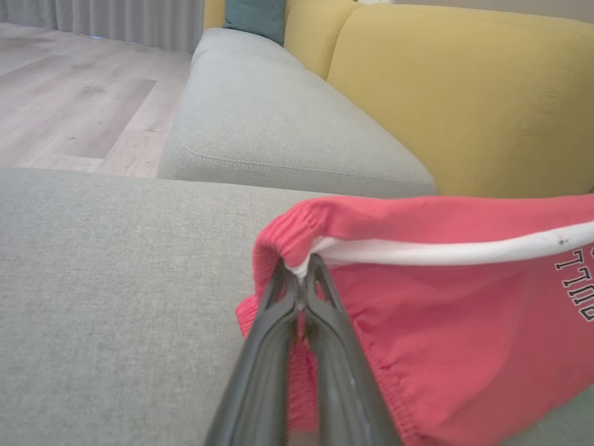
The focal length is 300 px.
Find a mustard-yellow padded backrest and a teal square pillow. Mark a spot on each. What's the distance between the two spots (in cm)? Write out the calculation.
Mustard-yellow padded backrest: pixel (510, 93), depth ~ 55.0 cm
Teal square pillow: pixel (253, 16), depth ~ 216.8 cm
Offset across the image ~ 152.6 cm
Depth offset = 216.8 - 55.0 = 161.8 cm
Straight-line distance = sqrt(offset across the image**2 + depth offset**2) = sqrt(152.6**2 + 161.8**2) = 222.4 cm
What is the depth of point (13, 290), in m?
0.179
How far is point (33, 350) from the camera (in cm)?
15.4
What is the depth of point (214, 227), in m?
0.271
